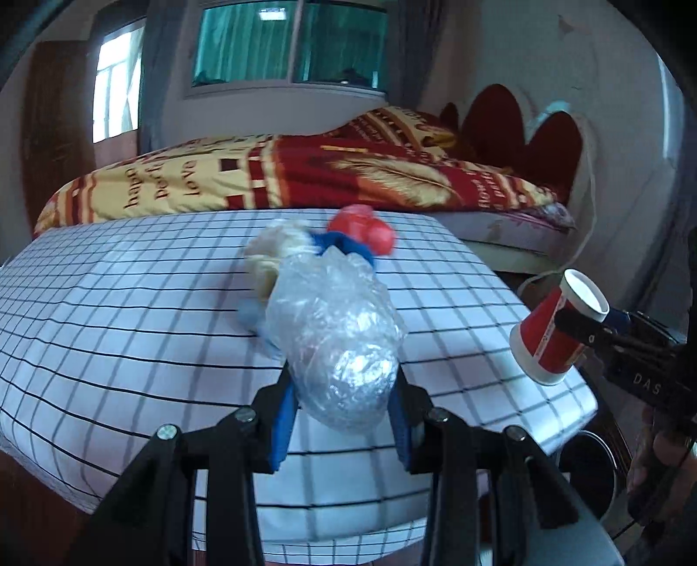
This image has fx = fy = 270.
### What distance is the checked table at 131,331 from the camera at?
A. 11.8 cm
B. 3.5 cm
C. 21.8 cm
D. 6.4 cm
C. 21.8 cm

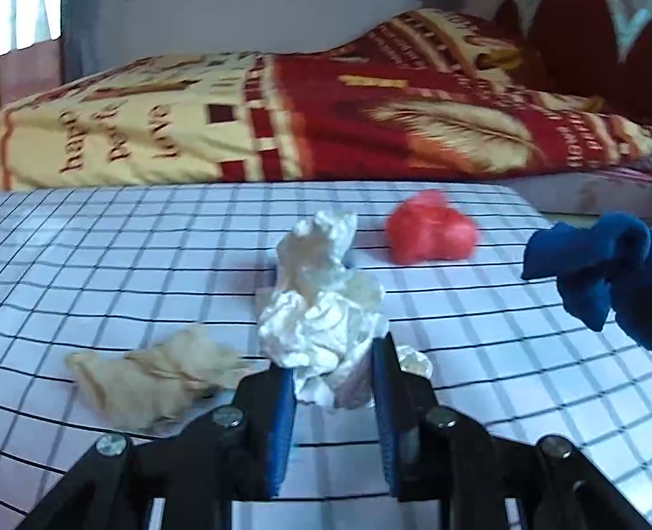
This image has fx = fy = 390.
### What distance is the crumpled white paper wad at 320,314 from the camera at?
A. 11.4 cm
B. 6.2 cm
A. 11.4 cm

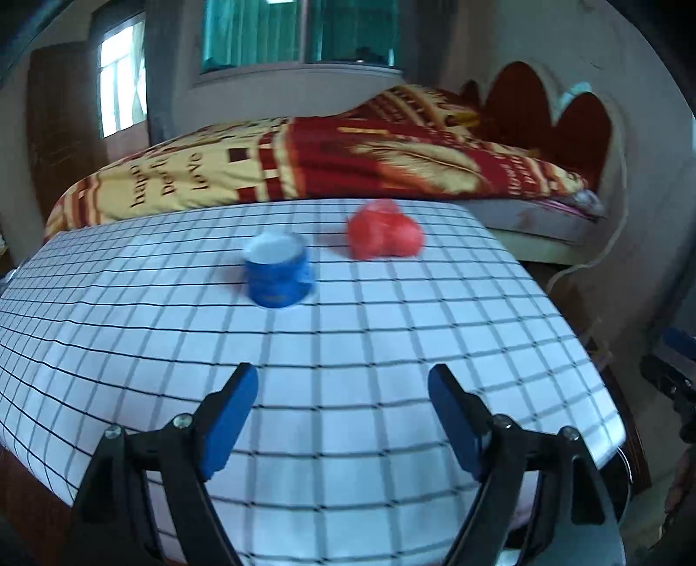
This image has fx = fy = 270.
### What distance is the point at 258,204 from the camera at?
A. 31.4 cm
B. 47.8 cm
B. 47.8 cm

